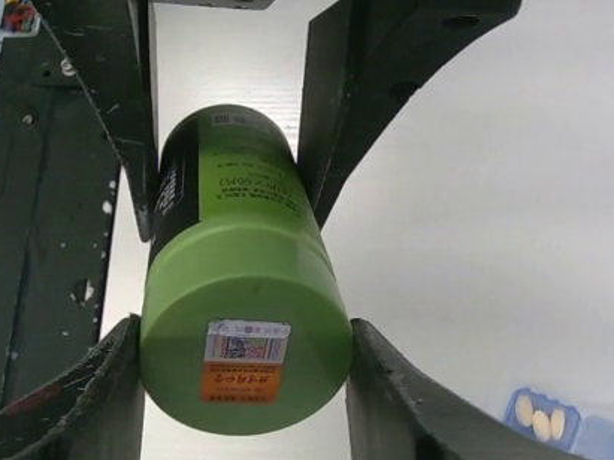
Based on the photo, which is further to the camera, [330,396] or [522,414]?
[522,414]

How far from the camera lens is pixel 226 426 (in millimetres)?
140

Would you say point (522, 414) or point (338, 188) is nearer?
point (338, 188)

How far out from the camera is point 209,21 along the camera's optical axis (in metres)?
0.469

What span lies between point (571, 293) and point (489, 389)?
8.4 cm

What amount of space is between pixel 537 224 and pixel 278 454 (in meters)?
0.232

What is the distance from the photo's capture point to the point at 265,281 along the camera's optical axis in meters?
0.120

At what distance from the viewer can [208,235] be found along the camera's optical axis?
0.132 m

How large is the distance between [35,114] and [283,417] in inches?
15.67

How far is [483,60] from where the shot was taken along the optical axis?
17.46 inches

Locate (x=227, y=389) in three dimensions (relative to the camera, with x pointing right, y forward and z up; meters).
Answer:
(-0.018, 0.134, -0.037)

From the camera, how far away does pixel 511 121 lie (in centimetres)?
42.9

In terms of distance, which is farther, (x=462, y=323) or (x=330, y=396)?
(x=462, y=323)

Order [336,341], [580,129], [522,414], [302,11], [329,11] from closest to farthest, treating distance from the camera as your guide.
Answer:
[336,341] < [329,11] < [522,414] < [580,129] < [302,11]

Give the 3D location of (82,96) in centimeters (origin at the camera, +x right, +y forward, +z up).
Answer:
(-17.7, 45.5, 10.5)

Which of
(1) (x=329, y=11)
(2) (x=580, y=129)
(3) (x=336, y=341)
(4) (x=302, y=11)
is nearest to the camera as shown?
(3) (x=336, y=341)

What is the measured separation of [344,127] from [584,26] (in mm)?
362

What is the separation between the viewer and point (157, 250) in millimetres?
144

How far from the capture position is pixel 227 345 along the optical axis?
0.127m

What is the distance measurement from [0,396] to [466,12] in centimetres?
40.2

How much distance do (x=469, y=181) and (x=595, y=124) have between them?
0.096 metres

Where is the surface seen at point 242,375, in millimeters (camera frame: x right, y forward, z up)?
(-15, 132, -33)

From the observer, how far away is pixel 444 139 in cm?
42.9
